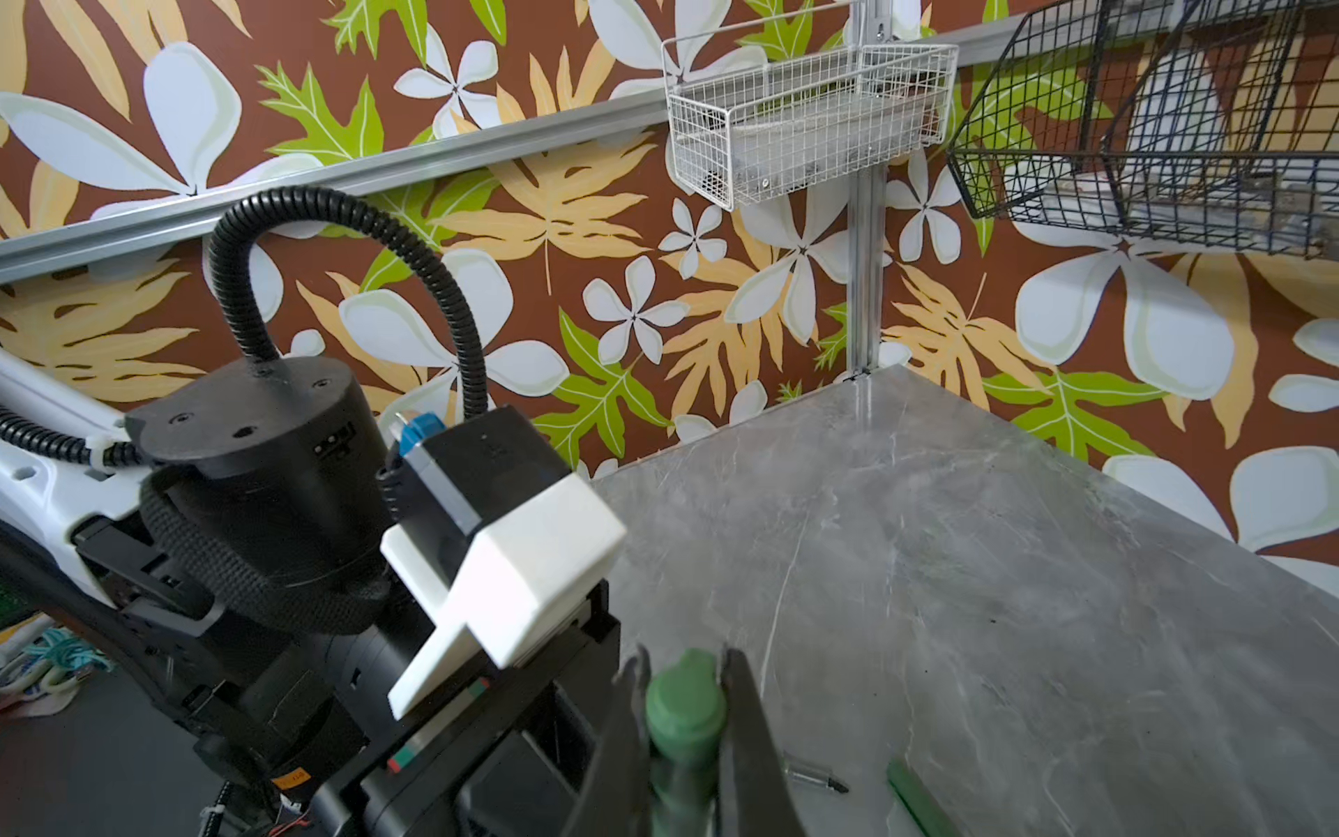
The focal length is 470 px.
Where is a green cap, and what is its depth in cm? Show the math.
Pixel: (685, 699)
Edges: (646, 706), (725, 706)
Size in pixels = 725 - 646 = 79 px
Real size ≈ 1.3 cm
Depth = focal length · real size / size in pixels = 470 · 1.3 / 79 = 7.7 cm
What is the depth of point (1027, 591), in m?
0.41
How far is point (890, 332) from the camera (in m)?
0.75
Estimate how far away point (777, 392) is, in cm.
79.6
